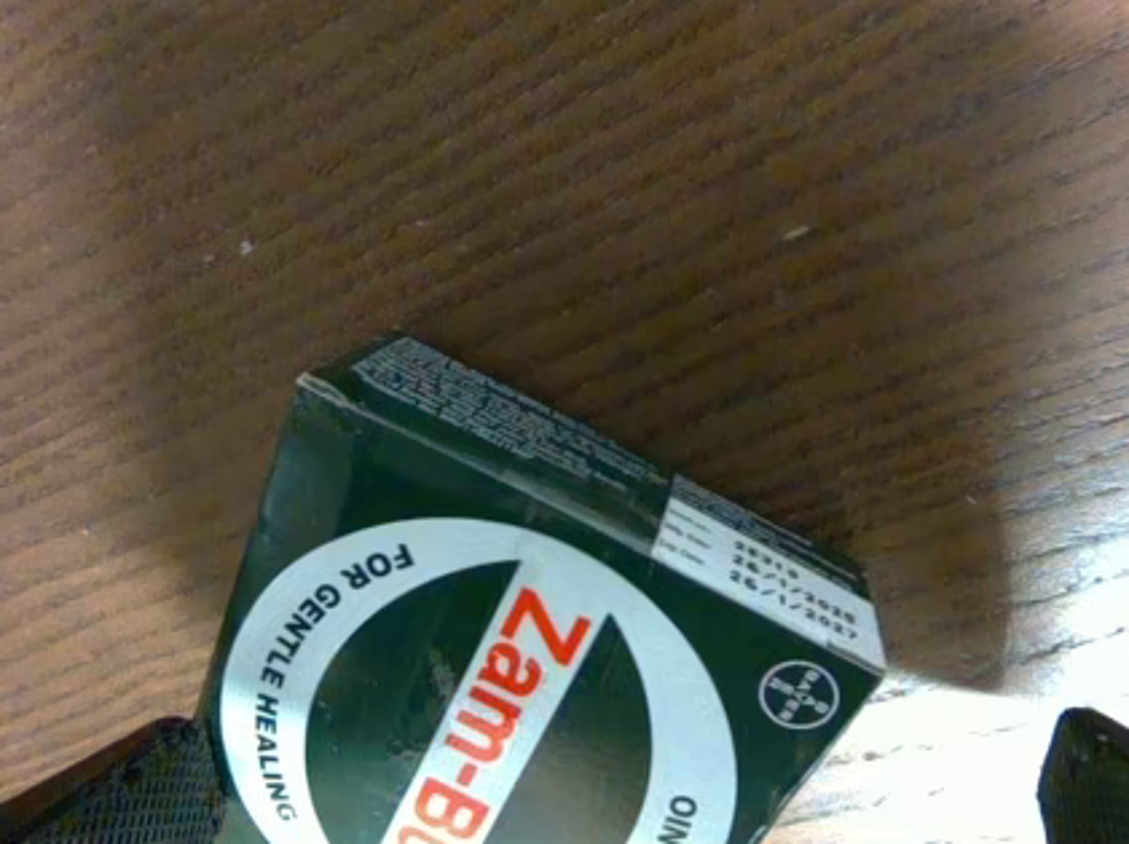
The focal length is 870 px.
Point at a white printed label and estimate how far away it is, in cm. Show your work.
Pixel: (722, 558)
Edge pixels: (660, 525), (881, 639)
Size in the image = √((881 − 660)² + (639 − 525)²) = 249 px
Real size ≈ 2.5 cm
Depth = focal length × real size ÷ size in the image = 870 × 2.5 ÷ 249 = 8.7 cm
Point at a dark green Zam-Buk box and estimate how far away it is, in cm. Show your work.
Pixel: (551, 663)
Edge pixels: (246, 562), (768, 823)
Size in the image = √((768 − 246)² + (823 − 562)²) = 584 px
Real size ≈ 5.8 cm
Depth = focal length × real size ÷ size in the image = 870 × 5.8 ÷ 584 = 8.6 cm
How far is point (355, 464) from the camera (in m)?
0.082
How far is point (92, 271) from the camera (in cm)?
11.1
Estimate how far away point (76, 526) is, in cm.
12.3
